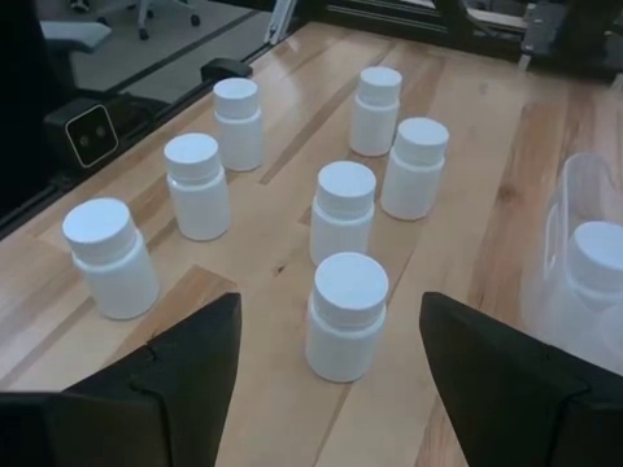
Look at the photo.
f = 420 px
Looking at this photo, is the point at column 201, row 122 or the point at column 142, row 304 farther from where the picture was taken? It's the point at column 201, row 122.
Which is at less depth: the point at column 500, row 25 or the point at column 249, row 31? The closer one is the point at column 500, row 25.
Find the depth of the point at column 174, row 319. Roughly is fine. The depth is 10 inches.
